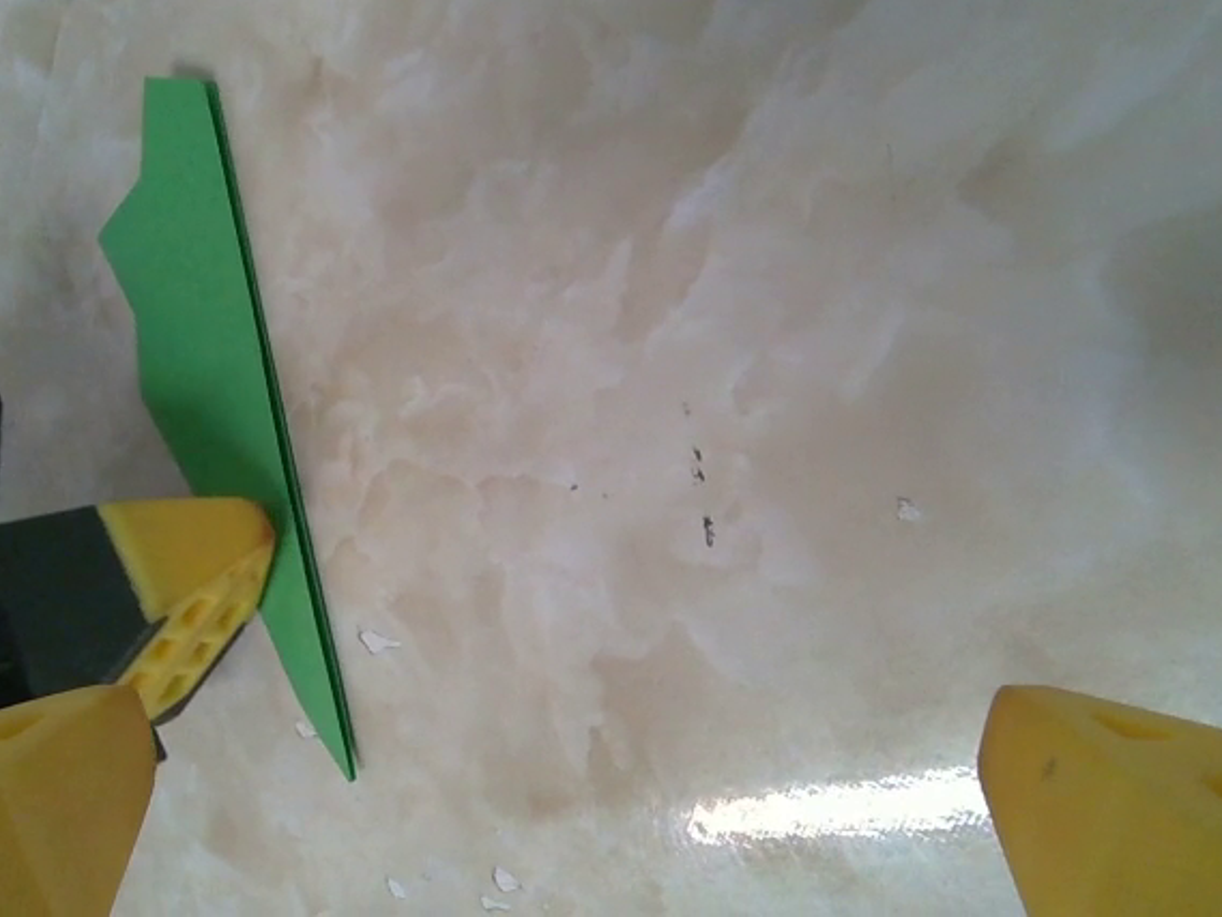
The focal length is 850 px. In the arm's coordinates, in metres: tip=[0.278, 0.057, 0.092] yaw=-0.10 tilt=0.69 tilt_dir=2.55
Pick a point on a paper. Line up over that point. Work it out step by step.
Paper: pixel (172, 241)
Spot straight below the gripper: (825, 542)
Gap right in the picture ≈ -0.205 m
Gap up in the picture ≈ 0.063 m
Picture right, in the arm's axes = (cos(yaw), sin(yaw)) = (cos(-0.10), sin(-0.10)) = (0.995, -0.100)
Picture up, in the arm's axes = (-sin(yaw), cos(yaw)) = (0.100, 0.995)
Move = gap right × picture right + gap up × picture up = -0.205 × (0.995, -0.100) + 0.063 × (0.100, 0.995) = (-0.198, 0.083) m
Goal = tip + move = (0.278, 0.057) + (-0.198, 0.083) = (0.080, 0.140) m
Length of the move = √((-0.198)² + 0.083²) = 0.215 m
Lined up before the move (within 0.02 m)? 0.215 ≥ 0.02, so no
